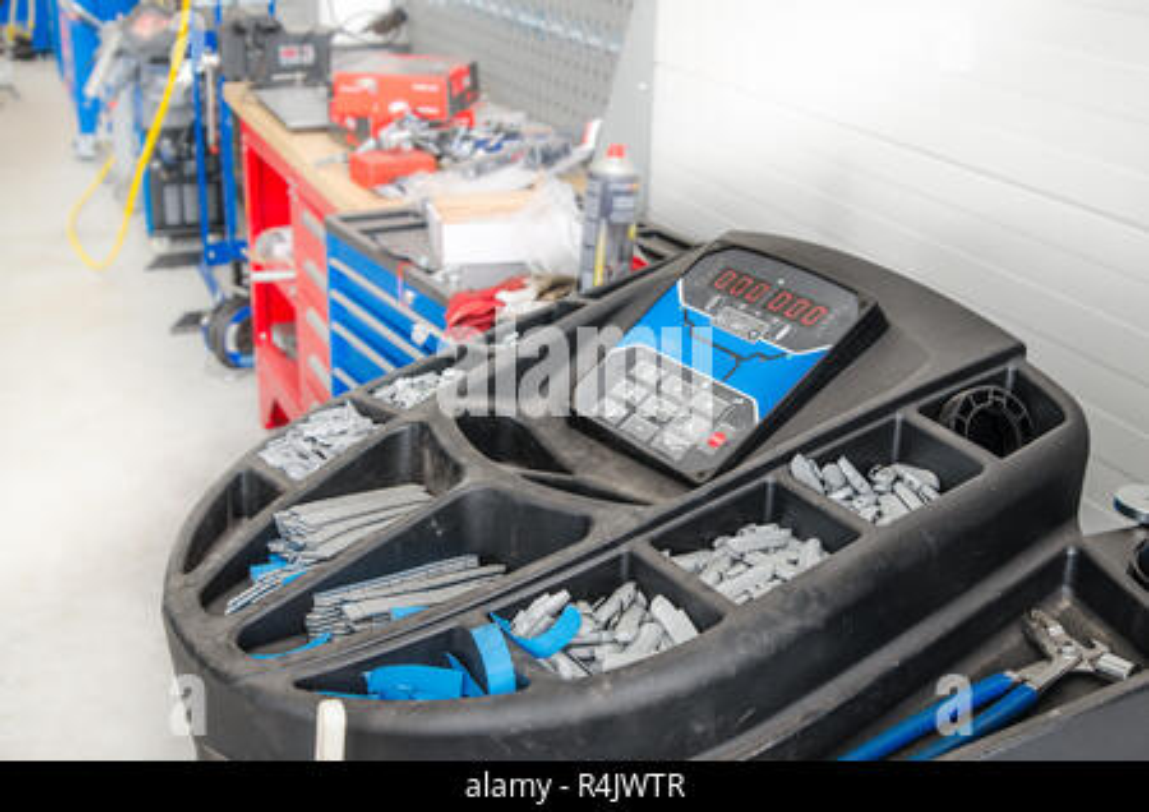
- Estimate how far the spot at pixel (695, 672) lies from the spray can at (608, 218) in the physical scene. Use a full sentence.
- The 3D distance between the spray can at (608, 218) and the spot at pixel (695, 672) comes to 3.9ft.
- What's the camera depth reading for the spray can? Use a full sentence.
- The spray can is at a depth of 9.9ft.
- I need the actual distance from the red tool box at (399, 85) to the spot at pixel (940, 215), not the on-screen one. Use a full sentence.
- In the real scene, the red tool box at (399, 85) and the spot at pixel (940, 215) are separated by 6.0ft, point to point.
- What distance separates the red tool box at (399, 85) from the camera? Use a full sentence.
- From the lens, the red tool box at (399, 85) is about 14.0ft away.
